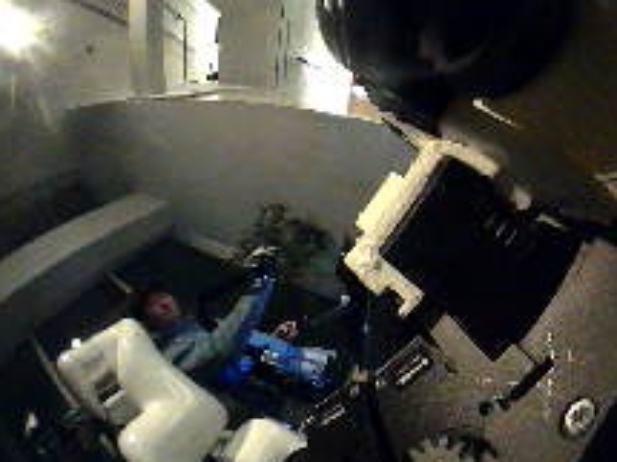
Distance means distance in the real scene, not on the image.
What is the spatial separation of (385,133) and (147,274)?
3.233 meters

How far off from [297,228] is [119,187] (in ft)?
11.250

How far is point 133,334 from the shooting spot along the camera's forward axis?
263 mm

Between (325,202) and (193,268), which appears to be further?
(193,268)

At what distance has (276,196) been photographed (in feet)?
7.168

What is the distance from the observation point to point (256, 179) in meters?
2.161

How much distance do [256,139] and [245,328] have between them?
173.7 cm

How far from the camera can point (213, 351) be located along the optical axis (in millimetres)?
684

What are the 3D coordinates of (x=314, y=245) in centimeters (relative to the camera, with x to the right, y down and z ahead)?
(6.0, 15.2, 229.0)

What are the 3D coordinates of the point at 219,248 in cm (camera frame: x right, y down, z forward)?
(-122.1, 24.6, 287.9)

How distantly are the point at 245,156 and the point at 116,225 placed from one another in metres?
2.003

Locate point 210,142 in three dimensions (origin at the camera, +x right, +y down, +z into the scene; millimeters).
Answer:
(-1048, -947, 2108)

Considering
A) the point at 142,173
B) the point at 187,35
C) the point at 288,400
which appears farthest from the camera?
the point at 187,35

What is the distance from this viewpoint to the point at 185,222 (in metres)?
2.877

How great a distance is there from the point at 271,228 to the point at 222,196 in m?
0.743

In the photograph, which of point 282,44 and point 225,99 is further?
point 282,44

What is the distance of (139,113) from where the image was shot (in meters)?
2.198

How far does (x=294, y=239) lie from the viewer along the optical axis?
7.637 ft

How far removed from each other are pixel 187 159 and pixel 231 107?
2.910 ft

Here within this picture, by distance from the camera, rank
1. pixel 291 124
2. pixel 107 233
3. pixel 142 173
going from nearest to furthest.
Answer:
pixel 291 124 → pixel 107 233 → pixel 142 173

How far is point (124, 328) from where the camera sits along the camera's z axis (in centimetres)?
26.8

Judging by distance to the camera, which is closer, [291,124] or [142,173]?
[291,124]

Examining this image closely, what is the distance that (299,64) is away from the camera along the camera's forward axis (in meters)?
4.006
